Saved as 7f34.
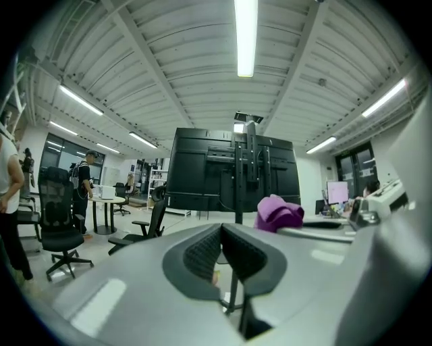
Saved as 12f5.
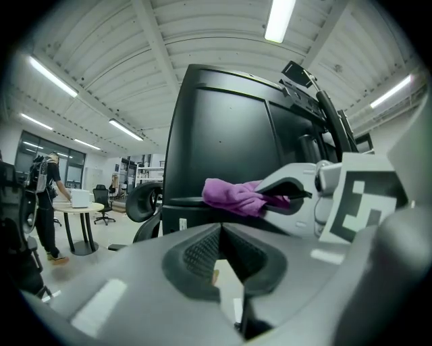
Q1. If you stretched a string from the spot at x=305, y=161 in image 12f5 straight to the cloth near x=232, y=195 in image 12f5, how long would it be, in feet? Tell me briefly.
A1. My estimate is 1.0 ft.

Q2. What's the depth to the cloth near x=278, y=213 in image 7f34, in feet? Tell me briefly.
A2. The depth is 0.4 ft.

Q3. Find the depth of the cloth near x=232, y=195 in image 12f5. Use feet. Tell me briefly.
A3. I'd estimate 0.5 ft.

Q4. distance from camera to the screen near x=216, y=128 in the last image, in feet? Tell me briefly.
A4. The depth is 0.8 ft.

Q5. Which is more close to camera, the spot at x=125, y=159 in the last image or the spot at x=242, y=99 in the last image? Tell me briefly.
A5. Going with the spot at x=242, y=99 in the last image.

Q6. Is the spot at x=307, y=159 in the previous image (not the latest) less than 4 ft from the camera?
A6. Nope

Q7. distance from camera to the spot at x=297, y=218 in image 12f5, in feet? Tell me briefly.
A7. The spot at x=297, y=218 in image 12f5 sits about 0.3 ft away.

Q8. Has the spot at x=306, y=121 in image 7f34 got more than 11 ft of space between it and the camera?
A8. Nope

